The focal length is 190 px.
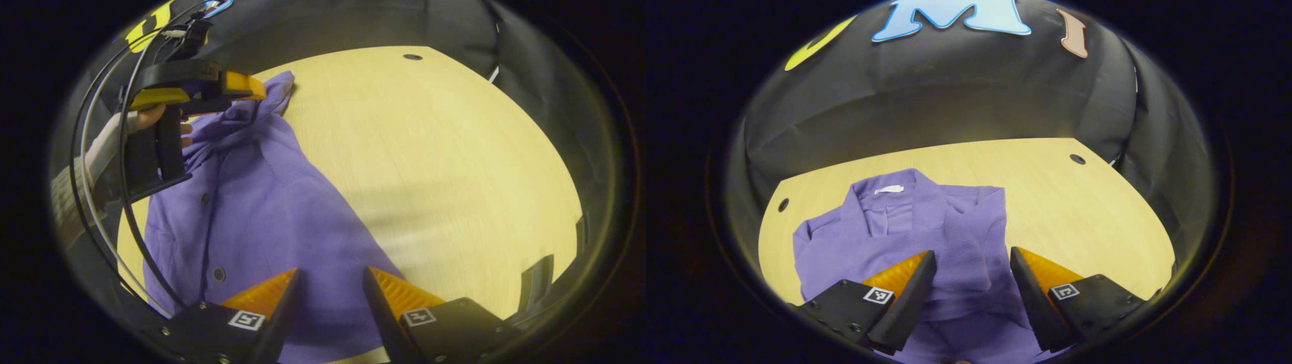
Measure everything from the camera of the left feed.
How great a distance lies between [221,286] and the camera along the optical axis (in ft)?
0.57

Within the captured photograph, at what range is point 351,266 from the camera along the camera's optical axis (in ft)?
0.51

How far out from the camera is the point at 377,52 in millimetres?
425

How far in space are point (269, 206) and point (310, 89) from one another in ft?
0.97

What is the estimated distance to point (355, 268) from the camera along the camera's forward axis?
154 millimetres

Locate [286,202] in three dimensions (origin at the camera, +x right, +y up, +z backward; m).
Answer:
(-0.042, -0.025, -0.209)

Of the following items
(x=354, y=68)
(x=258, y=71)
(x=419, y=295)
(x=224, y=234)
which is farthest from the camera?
(x=258, y=71)

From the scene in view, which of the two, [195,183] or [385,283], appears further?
[195,183]

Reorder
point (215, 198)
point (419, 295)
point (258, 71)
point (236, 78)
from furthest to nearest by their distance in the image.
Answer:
point (258, 71) > point (215, 198) > point (236, 78) > point (419, 295)

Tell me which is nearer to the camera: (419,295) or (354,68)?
(419,295)

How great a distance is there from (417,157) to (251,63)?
60.5 cm

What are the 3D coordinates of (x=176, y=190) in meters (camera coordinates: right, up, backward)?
(-0.274, -0.016, -0.272)

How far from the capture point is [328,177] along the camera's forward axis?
0.23 metres

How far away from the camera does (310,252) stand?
17.1 cm

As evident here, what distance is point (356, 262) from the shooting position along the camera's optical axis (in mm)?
158

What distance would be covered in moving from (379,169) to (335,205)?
0.248ft

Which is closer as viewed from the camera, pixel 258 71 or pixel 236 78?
pixel 236 78

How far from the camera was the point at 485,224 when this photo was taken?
0.479ft

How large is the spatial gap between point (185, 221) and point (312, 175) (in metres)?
0.21

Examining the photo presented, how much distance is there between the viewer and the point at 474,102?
239 mm

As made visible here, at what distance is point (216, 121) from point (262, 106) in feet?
0.29

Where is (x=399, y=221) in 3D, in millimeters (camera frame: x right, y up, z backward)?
(78, -46, -178)

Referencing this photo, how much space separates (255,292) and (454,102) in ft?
1.32
